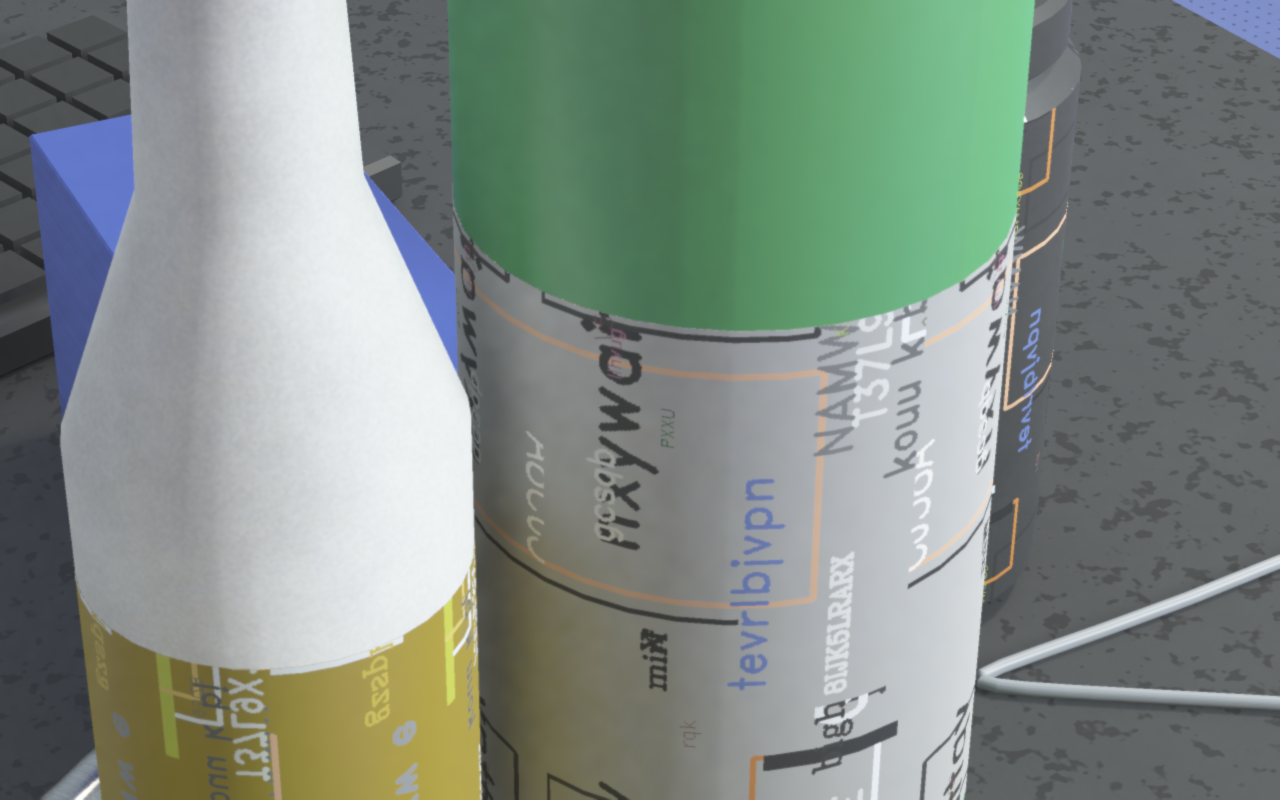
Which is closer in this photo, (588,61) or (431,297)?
(588,61)

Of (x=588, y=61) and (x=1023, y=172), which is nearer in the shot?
(x=588, y=61)

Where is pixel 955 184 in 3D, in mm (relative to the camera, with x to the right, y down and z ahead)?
(45, -31, 423)

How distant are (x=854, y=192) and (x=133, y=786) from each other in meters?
0.141

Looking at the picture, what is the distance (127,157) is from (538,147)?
0.233 metres

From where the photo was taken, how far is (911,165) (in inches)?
16.32

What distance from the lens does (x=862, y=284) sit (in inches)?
16.59

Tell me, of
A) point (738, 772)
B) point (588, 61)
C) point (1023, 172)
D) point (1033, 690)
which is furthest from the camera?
point (1033, 690)

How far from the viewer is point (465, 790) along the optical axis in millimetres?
457

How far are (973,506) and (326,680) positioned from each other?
0.361 ft

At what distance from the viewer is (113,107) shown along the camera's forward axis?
30.79 inches

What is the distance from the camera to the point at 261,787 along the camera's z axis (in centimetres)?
43.1

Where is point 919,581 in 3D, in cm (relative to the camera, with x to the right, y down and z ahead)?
(4.4, 2.8, 45.9)

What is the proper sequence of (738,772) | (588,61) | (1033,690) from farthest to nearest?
(1033,690), (738,772), (588,61)

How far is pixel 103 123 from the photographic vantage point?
0.643 metres

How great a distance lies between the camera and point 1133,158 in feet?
2.621

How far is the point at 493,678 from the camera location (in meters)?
0.483

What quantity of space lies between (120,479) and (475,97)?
0.248ft

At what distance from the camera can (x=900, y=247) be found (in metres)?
0.421

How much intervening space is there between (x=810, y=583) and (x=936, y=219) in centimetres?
6.2

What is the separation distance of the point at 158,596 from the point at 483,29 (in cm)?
9.3

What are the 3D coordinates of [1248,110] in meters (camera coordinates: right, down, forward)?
(0.171, -0.081, 0.824)

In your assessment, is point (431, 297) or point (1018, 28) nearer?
point (1018, 28)
